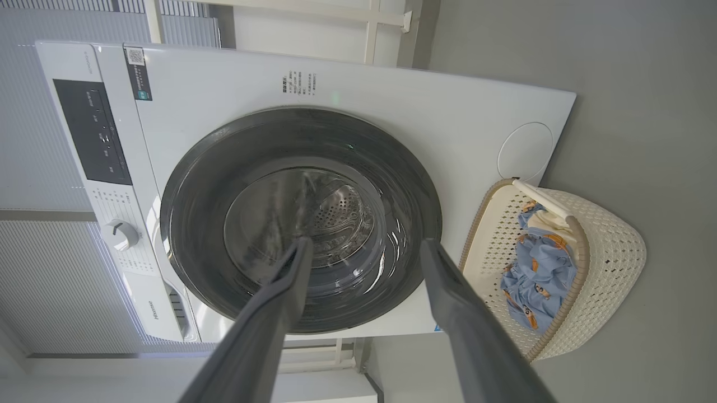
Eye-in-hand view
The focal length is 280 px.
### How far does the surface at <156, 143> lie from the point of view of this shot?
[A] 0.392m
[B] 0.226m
A

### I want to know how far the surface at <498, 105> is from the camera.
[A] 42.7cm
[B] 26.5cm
A

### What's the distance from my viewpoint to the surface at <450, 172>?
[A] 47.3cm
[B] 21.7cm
A

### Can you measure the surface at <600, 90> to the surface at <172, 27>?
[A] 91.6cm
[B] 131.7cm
B

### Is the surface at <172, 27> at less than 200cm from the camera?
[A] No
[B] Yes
B

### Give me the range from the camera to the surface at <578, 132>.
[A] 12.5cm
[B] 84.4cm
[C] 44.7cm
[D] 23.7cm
C

